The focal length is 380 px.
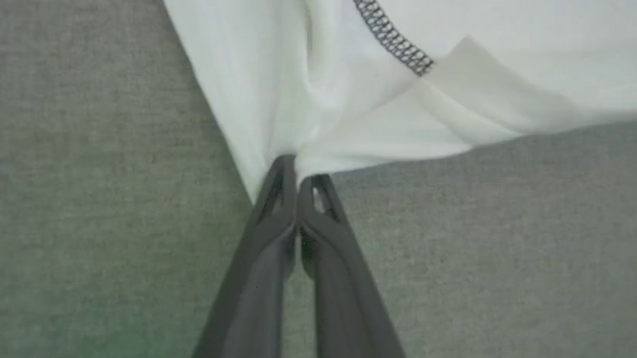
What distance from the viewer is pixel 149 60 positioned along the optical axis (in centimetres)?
9.7

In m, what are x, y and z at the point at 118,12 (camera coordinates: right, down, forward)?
(-0.055, -0.046, 0.094)

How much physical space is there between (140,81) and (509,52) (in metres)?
0.136

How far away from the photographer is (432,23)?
13.9 cm

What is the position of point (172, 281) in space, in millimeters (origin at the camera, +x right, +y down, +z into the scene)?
(-37, 26, 93)

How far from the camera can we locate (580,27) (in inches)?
6.30

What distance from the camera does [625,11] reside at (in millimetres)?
166

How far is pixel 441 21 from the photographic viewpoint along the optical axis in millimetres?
140

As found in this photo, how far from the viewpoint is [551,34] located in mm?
156

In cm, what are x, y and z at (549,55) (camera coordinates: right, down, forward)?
(9.3, -5.0, 15.4)

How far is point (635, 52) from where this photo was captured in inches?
6.52

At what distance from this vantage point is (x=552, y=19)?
15.6 cm

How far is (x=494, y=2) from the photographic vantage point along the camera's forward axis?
0.484ft
